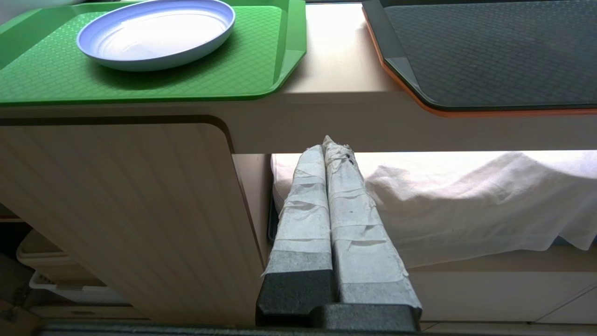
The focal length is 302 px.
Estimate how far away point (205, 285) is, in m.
0.724
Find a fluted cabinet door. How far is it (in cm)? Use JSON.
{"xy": [116, 210], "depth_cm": 49.3}
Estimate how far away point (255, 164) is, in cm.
53.4
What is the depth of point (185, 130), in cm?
35.4
